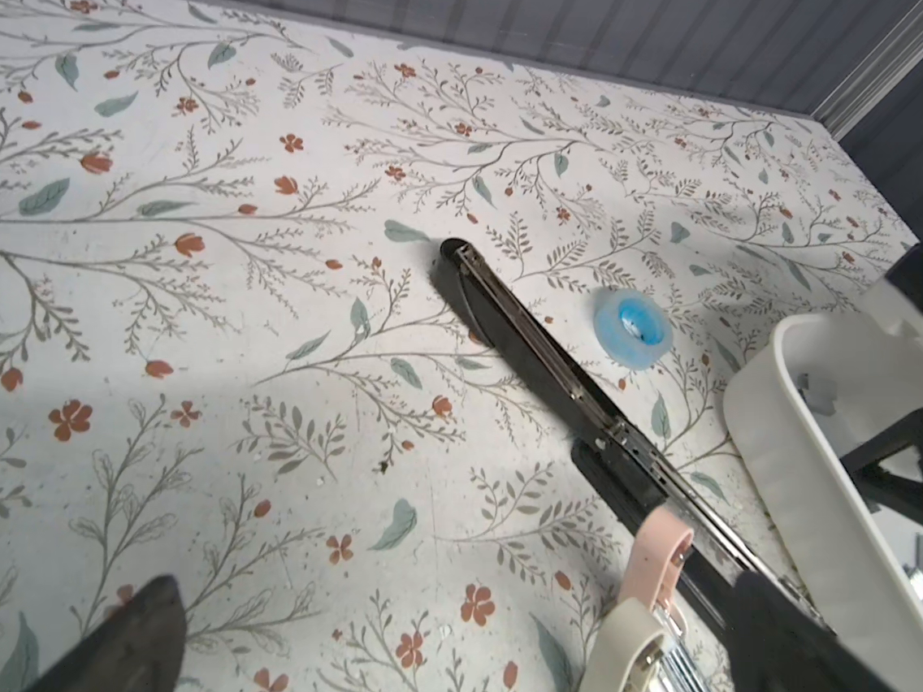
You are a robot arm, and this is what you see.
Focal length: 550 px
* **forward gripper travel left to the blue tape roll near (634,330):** 27.6cm
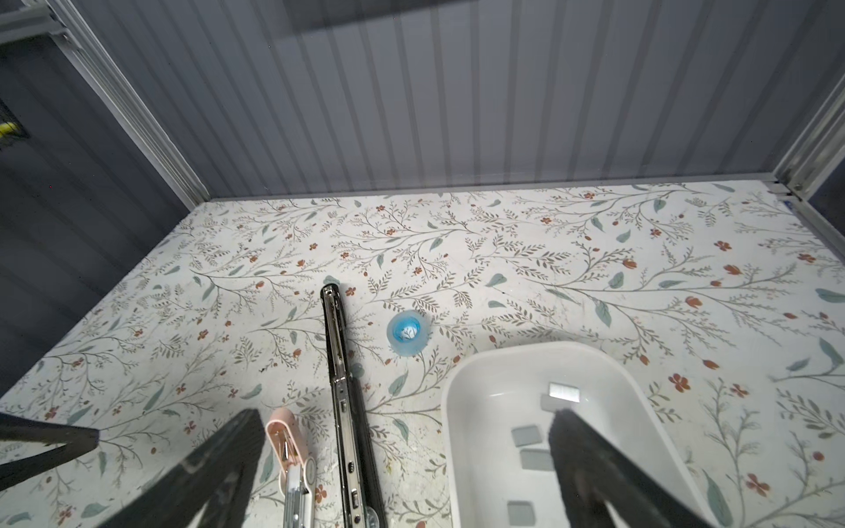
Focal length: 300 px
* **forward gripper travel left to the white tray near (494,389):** 15.5cm
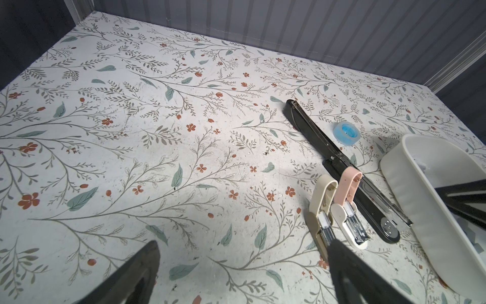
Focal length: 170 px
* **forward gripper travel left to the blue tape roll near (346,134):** 26.9cm
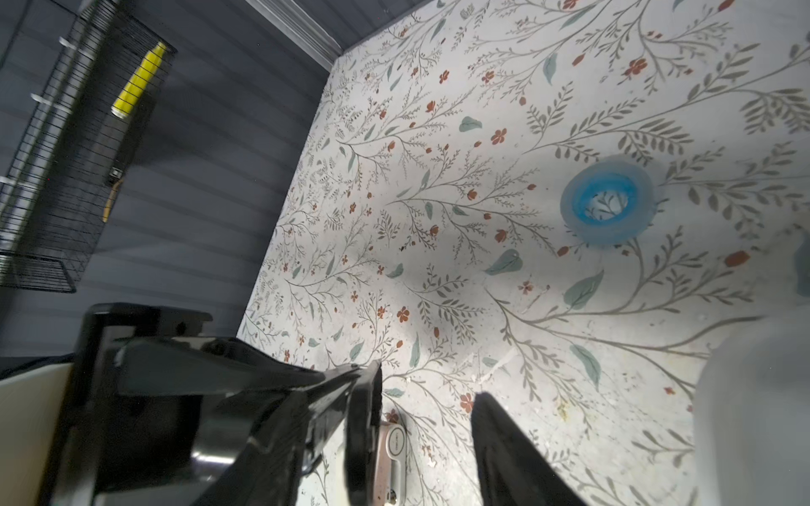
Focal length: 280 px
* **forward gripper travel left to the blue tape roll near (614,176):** 12.8cm
